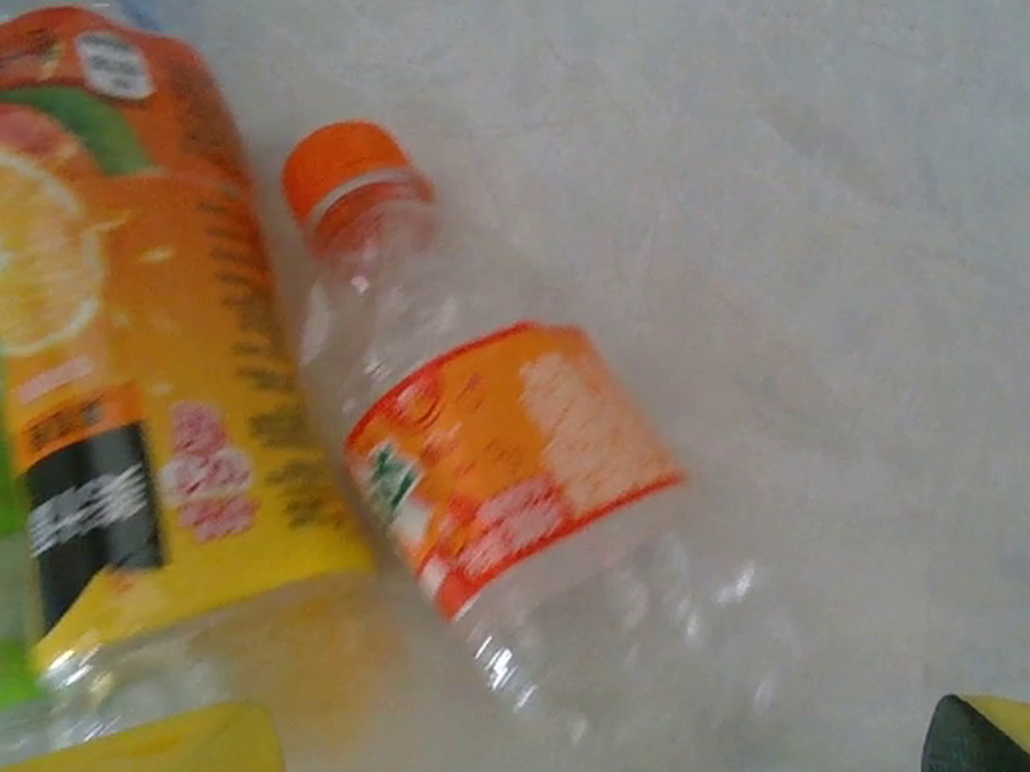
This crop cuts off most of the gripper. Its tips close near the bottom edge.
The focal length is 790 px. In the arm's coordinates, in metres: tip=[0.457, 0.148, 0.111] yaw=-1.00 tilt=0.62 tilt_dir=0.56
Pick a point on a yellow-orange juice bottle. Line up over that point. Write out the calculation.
Yellow-orange juice bottle: pixel (119, 361)
Where the gripper would land: (599, 657)
Gap right in the picture ≈ -0.086 m
Gap up in the picture ≈ 0.058 m
Picture right, in the arm's axes = (cos(yaw), sin(yaw)) = (cos(-1.00), sin(-1.00)) = (0.540, -0.841)
Picture up, in the arm's axes = (-sin(yaw), cos(yaw)) = (0.841, 0.540)
Move = gap right × picture right + gap up × picture up = -0.086 × (0.540, -0.841) + 0.058 × (0.841, 0.540) = (0.002, 0.104) m
Target = tip + move = (0.457, 0.148) + (0.002, 0.104) = (0.459, 0.252) m
Distance to move = √(0.002² + 0.104²) = 0.104 m
Lined up to begin with (within 0.02 m)? 0.104 ≥ 0.02, so no
